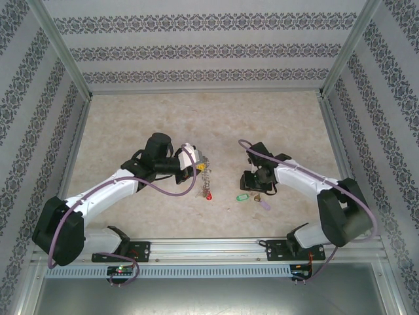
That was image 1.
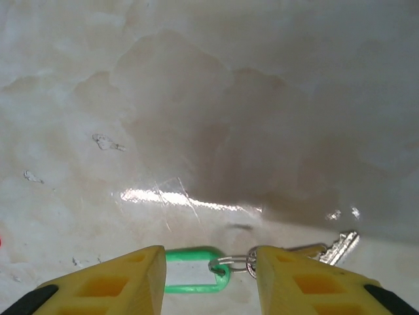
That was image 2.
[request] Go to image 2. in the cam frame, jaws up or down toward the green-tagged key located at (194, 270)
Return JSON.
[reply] {"result": "down"}
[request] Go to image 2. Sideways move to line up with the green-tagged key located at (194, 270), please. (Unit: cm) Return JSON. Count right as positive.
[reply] {"right_cm": -0.8}
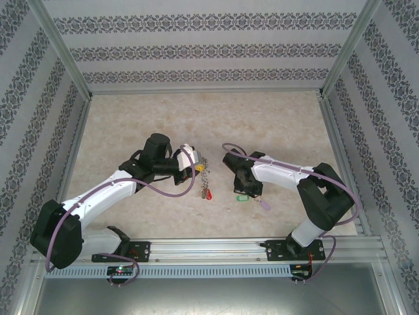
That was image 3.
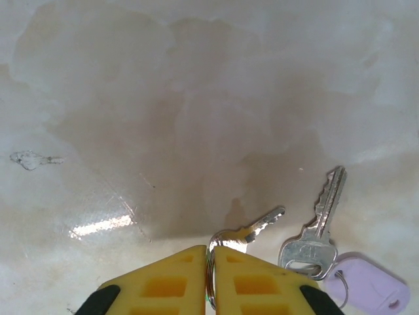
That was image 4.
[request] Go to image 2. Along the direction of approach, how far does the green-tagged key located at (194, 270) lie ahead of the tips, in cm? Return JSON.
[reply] {"result_cm": 2.2}
